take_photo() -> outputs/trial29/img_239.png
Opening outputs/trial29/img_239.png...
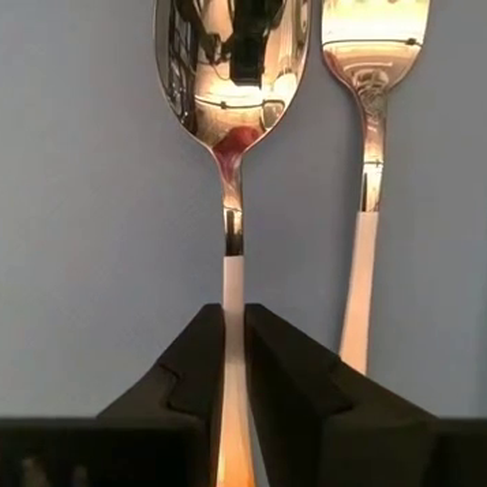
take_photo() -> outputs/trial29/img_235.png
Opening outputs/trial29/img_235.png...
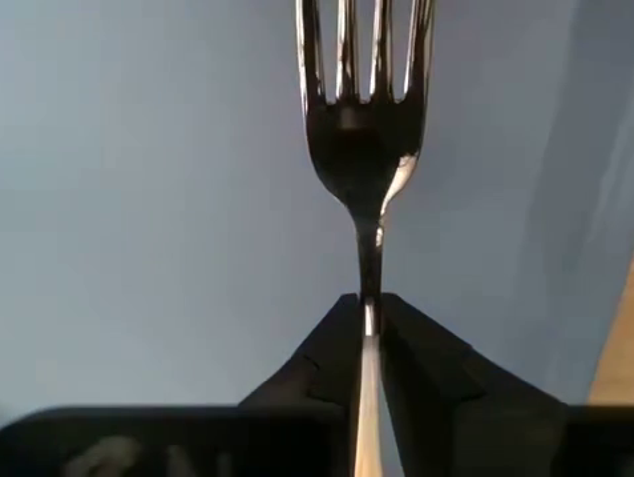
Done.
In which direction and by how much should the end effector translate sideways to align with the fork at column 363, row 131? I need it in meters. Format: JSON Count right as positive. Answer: {"right_m": -0.004}
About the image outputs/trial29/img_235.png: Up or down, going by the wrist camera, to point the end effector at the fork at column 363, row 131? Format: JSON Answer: {"answer": "up"}
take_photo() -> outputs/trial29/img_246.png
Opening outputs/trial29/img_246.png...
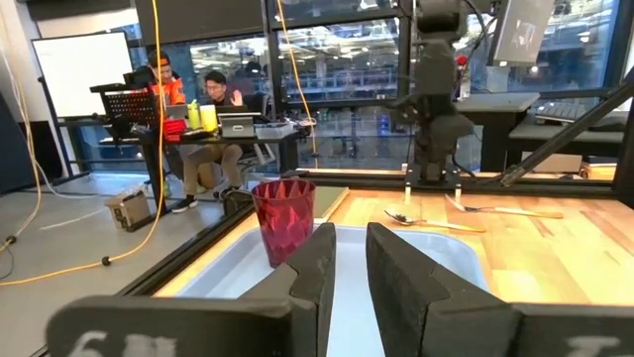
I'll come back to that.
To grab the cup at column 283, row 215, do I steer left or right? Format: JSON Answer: {"answer": "left"}
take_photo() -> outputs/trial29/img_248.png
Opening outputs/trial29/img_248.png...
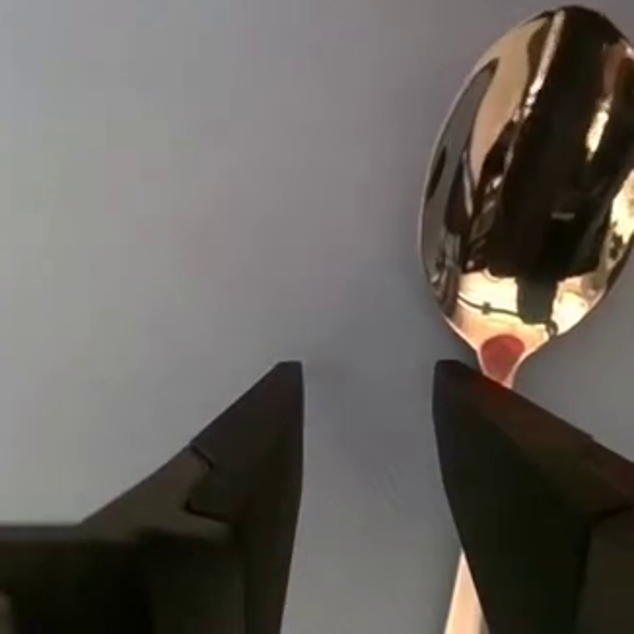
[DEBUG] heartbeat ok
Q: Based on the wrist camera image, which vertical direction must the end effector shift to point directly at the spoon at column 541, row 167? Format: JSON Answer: {"answer": "up"}
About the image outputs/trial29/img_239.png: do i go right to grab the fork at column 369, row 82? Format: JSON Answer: {"answer": true}
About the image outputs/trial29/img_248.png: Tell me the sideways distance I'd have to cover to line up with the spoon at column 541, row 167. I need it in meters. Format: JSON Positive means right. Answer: {"right_m": 0.025}
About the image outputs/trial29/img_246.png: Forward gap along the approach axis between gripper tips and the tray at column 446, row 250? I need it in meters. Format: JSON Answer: {"answer_m": 0.309}
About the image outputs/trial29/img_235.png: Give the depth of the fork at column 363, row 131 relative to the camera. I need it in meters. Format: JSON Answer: {"answer_m": 0.093}
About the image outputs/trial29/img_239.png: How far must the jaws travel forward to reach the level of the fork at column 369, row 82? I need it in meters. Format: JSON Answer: {"answer_m": 0.023}
